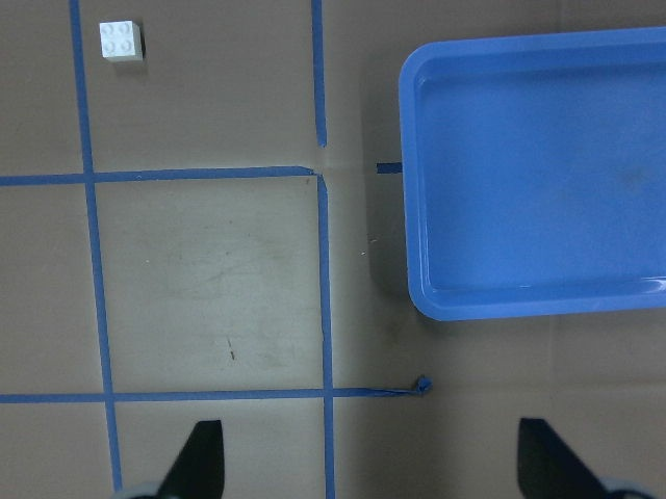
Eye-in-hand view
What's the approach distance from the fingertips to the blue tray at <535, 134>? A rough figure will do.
About 34 centimetres, forward only.
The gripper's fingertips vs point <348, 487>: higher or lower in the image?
In the image, the gripper's fingertips appear higher than point <348, 487>.
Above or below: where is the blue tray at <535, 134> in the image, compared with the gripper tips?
The blue tray at <535, 134> appears above the gripper tips in the image.
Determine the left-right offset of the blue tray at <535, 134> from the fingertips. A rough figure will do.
Close to 19 centimetres to the right.
